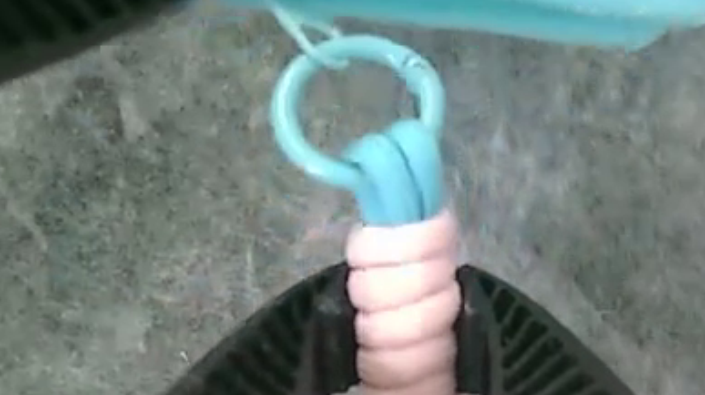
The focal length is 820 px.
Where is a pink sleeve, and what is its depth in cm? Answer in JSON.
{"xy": [405, 335], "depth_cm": 12.2}
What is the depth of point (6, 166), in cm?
19.0
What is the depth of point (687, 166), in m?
0.202
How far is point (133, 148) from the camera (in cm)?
19.2
